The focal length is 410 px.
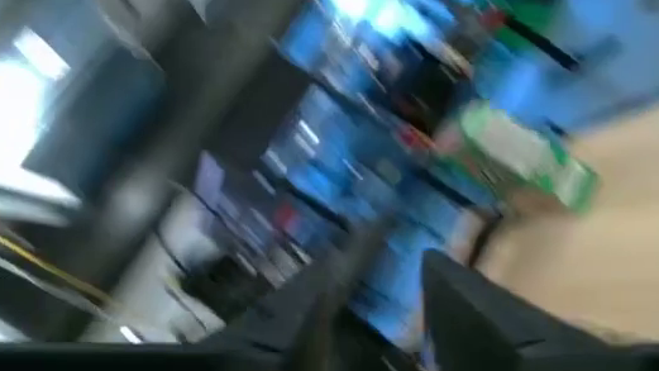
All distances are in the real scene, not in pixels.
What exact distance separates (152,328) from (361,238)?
281.2 centimetres

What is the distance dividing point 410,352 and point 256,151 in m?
2.284

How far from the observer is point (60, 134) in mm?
3088

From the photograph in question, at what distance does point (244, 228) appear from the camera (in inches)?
55.82

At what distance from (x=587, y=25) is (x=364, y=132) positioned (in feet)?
5.991

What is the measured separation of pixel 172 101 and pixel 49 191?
112.2 cm

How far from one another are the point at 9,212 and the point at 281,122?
2.010m

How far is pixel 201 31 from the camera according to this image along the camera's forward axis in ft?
10.717

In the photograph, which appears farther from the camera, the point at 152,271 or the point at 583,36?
the point at 152,271

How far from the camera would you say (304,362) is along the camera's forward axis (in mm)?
71

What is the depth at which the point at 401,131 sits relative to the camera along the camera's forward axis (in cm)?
258.4

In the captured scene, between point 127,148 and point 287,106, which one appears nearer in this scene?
point 287,106

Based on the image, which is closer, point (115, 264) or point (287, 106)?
point (287, 106)

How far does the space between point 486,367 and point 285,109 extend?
114.10 inches

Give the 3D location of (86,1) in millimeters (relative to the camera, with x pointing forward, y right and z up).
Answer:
(2988, -1753, 1323)

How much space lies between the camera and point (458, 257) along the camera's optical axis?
0.838m

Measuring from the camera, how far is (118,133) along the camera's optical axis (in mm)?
3206

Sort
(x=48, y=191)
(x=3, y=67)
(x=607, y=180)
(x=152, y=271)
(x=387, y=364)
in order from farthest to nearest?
(x=152, y=271), (x=48, y=191), (x=3, y=67), (x=387, y=364), (x=607, y=180)

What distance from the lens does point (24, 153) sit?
117.45 inches

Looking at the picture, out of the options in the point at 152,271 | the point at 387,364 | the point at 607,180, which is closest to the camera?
the point at 607,180

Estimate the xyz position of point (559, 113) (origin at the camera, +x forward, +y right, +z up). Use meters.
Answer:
(2.680, 1.522, 0.476)

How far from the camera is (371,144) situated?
290.1cm

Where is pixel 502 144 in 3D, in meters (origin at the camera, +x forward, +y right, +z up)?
(0.337, 0.143, 0.033)
